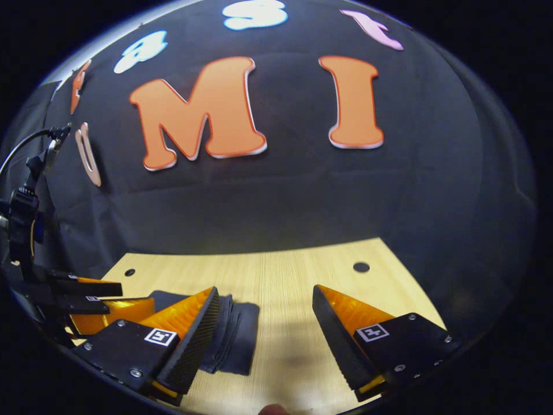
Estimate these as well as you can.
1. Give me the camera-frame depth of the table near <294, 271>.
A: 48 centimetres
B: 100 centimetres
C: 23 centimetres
A
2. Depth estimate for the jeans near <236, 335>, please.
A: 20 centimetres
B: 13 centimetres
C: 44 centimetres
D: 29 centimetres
D
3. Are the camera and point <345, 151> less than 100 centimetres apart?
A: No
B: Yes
B
